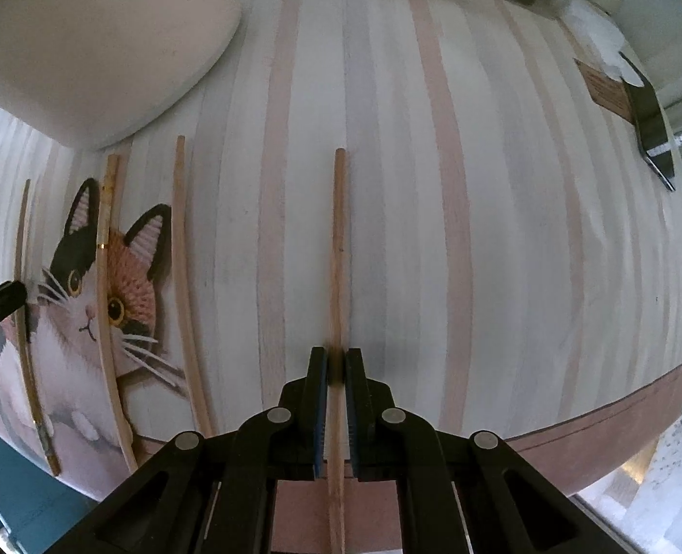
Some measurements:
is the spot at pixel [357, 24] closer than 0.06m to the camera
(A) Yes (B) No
(B)
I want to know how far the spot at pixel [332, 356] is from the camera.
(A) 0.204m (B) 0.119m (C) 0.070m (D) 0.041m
(B)
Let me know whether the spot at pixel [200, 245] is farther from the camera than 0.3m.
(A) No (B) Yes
(A)
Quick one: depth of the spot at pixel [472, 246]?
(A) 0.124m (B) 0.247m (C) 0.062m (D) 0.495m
(A)
